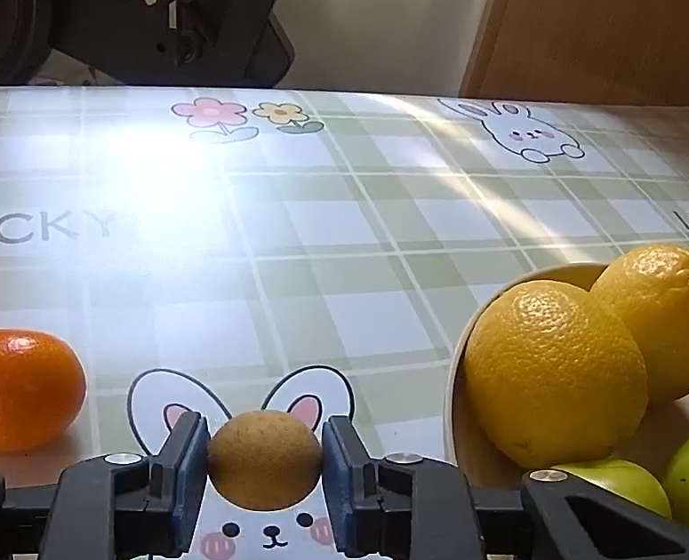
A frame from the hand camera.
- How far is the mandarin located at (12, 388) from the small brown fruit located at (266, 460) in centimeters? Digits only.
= 7.5
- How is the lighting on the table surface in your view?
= Bright, with a strong glare at upper left
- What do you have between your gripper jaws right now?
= A small, round brown fruit
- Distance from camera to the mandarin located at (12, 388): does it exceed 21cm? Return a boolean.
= false
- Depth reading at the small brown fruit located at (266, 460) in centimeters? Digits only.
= 12.7
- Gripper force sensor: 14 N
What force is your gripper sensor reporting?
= My gripper force sensor reads 14 N.
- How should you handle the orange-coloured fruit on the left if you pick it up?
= Grip it gently to avoid bruising
